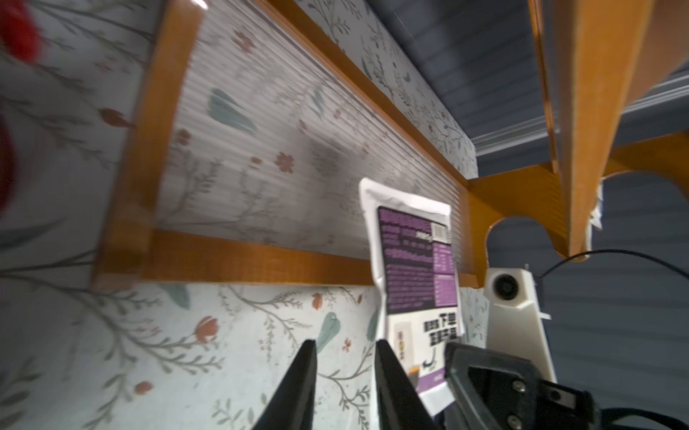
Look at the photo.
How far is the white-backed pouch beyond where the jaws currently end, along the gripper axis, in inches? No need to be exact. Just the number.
3

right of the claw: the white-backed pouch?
yep

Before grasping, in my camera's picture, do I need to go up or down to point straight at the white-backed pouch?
up

